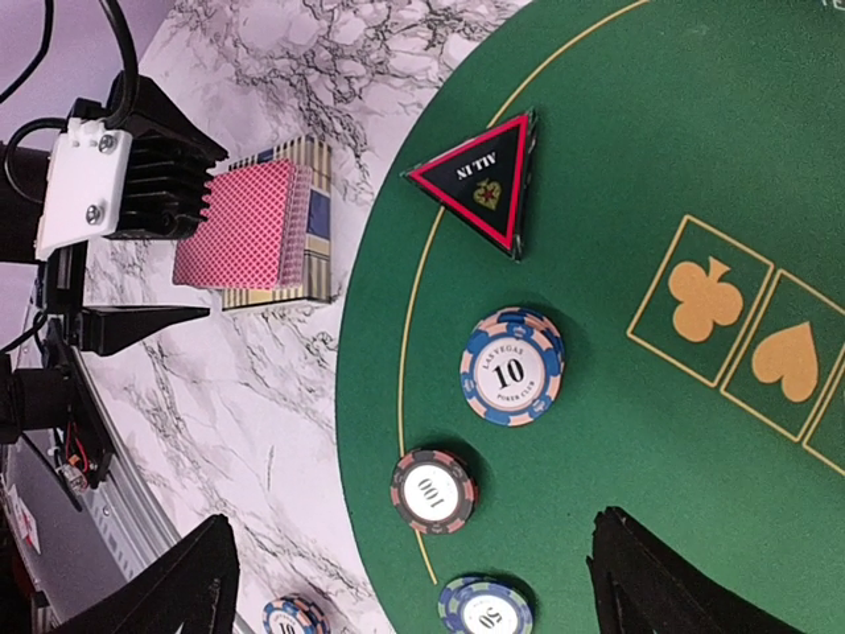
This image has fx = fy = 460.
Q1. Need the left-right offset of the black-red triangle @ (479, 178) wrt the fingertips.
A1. Close to 1.1 inches to the right.

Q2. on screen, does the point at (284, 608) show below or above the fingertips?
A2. The point at (284, 608) appears below the fingertips in the picture.

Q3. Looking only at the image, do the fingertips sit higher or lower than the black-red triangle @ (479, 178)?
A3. The fingertips are lower in the image.

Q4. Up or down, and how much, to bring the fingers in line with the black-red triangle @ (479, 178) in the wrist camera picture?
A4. Shift 2.2 inches up to line up.

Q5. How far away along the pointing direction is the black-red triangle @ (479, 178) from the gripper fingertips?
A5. Something like 5.2 inches.

